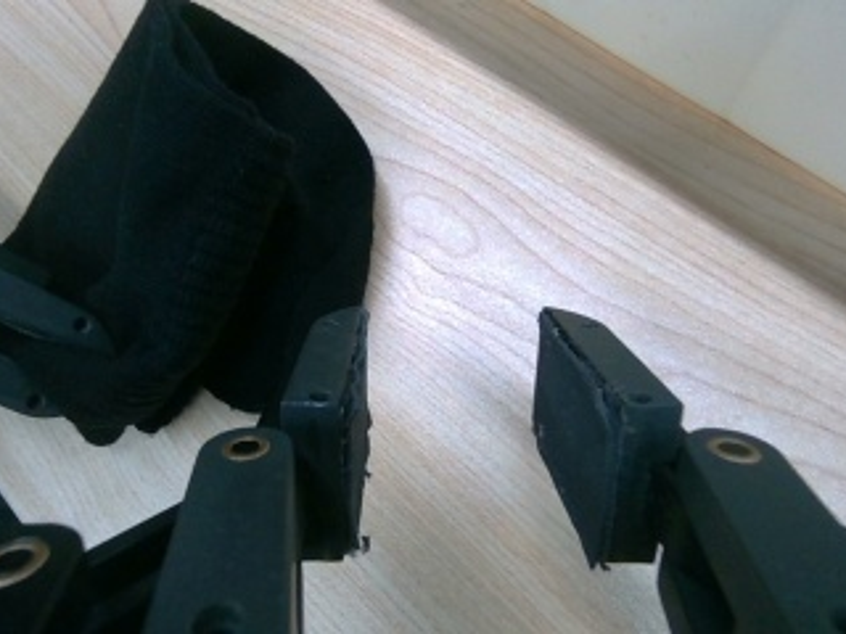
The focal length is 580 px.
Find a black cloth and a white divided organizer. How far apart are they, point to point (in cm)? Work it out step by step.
Black cloth: at (196, 228), depth ≈ 11.1 cm
White divided organizer: at (834, 75), depth ≈ 11.0 cm
Offset in the image plane ≈ 12.7 cm
Depth offset = 11.1 - 11.0 = 0.1 cm
Total distance = sqrt(offset in the image plane^2 + depth offset^2) = sqrt(12.7^2 + 0.1^2) = 12.7 cm
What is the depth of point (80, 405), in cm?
11.8
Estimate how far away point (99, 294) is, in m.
0.118
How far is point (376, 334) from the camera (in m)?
0.148
